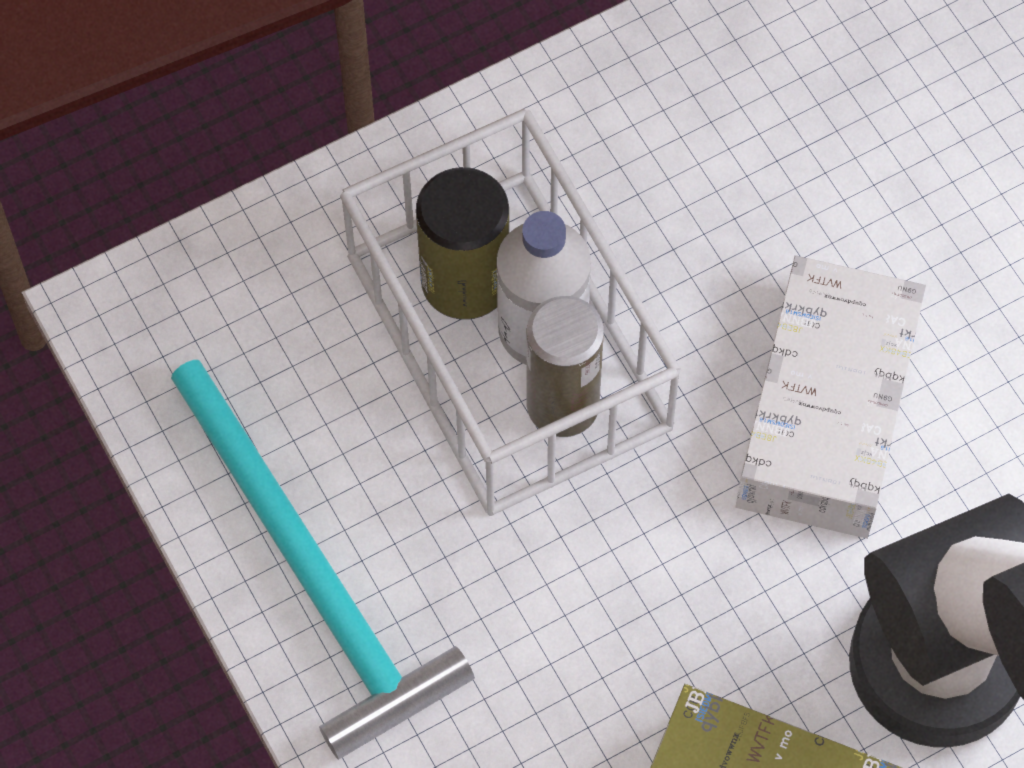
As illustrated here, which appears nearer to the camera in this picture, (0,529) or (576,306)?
(576,306)

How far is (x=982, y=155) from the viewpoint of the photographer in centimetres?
224.5

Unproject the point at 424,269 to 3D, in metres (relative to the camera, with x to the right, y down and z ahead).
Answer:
(-0.063, -0.083, 2.147)

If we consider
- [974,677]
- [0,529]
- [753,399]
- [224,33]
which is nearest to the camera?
[974,677]

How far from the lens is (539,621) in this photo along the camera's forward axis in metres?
2.10

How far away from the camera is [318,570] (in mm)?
2084

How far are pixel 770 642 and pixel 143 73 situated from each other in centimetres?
92.1

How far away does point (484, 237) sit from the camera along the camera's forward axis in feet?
6.83

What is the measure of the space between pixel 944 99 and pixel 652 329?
35.1cm

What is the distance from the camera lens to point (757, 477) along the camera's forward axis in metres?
2.08

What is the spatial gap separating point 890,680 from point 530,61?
0.57 metres

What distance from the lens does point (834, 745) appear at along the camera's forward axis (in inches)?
78.35

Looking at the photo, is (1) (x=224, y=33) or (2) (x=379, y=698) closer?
(2) (x=379, y=698)

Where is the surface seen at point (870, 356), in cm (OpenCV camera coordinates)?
(25.5, -2.0, 211.2)

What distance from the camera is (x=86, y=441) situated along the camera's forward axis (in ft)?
9.97

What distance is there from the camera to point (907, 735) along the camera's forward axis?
6.706 ft

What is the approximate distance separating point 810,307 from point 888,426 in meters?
0.11
